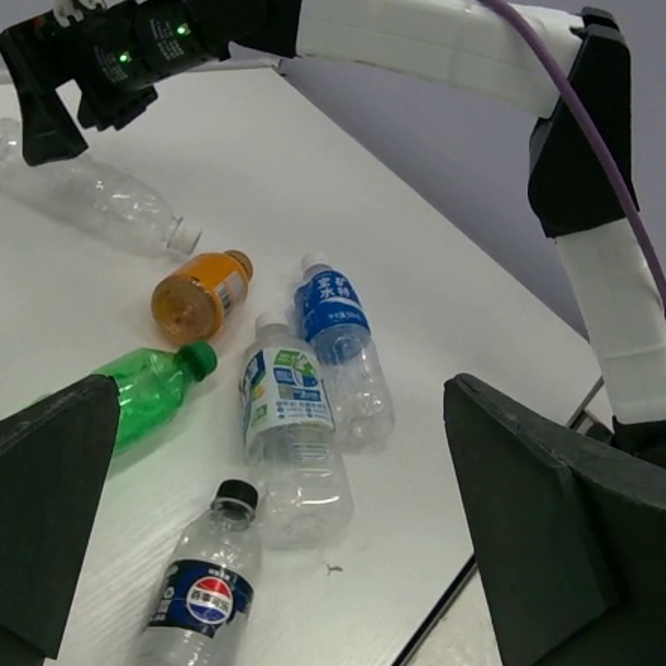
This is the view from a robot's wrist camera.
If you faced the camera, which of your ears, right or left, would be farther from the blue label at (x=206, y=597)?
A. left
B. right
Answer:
A. left
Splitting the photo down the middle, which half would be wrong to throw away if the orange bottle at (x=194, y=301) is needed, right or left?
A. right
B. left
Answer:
B. left
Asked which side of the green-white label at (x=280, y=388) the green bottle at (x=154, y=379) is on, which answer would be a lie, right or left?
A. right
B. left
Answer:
A. right
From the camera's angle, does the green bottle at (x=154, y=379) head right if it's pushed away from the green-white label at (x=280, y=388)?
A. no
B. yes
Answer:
A. no
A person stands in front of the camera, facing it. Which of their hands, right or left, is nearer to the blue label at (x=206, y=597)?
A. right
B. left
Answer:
A. right
